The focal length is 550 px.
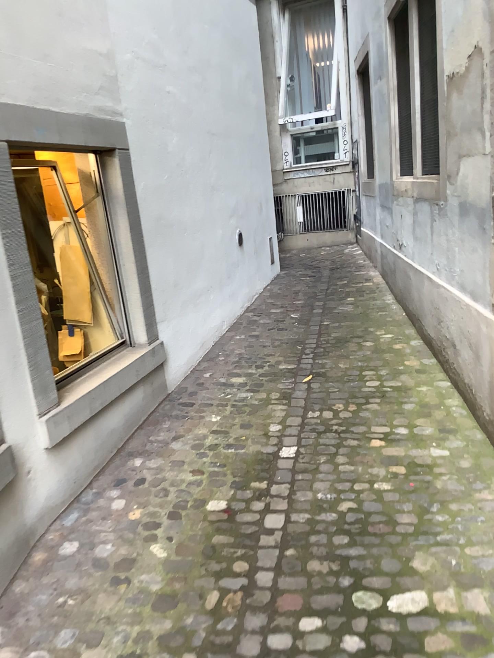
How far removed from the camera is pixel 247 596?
6.39 ft

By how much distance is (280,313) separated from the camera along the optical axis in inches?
194

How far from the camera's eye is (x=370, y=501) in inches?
92.4

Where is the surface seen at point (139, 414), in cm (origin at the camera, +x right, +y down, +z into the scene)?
(-63, 55, 325)

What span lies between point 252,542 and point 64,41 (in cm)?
245

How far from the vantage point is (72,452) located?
8.53 ft

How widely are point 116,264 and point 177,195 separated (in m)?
0.82

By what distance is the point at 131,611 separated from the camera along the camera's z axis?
192 cm

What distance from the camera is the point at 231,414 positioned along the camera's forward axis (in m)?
3.24

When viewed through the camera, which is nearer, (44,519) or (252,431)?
(44,519)

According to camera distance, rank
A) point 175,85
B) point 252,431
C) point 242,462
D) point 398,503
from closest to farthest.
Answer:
point 398,503 → point 242,462 → point 252,431 → point 175,85

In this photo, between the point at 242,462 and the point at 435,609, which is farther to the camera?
the point at 242,462

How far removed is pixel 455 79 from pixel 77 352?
92.6 inches

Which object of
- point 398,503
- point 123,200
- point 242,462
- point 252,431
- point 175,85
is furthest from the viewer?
point 175,85

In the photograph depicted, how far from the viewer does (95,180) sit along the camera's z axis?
3225mm

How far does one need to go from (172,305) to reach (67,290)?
85 centimetres

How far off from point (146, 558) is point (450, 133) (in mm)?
2431

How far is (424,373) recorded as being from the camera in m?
3.46

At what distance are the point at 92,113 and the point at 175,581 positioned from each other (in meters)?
2.27

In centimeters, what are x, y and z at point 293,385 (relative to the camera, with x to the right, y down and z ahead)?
(31, 41, 353)

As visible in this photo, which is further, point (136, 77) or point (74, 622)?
point (136, 77)

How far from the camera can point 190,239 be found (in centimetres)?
409

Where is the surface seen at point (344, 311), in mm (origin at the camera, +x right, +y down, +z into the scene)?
(861, -94, 4770)
